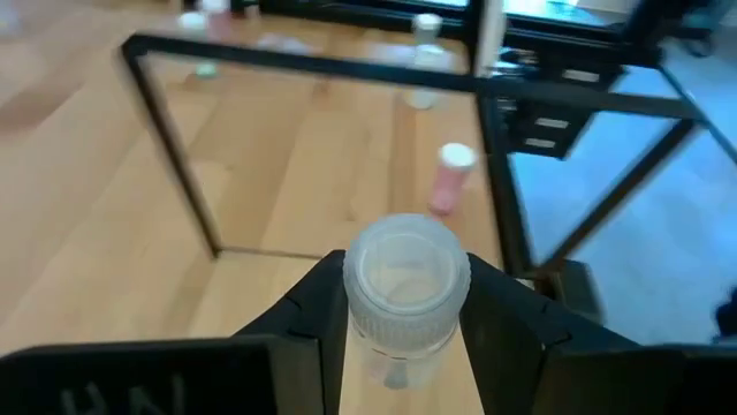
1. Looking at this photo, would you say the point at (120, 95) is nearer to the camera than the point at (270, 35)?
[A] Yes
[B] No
A
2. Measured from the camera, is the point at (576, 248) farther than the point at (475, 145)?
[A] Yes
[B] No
B
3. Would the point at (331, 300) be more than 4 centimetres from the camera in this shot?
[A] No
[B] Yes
B
